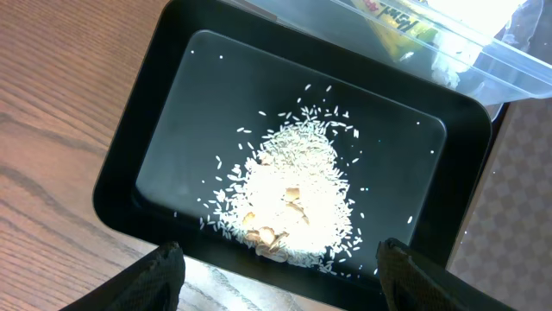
fingers to the shallow black tray @ x=407, y=98 how far
20.4 cm
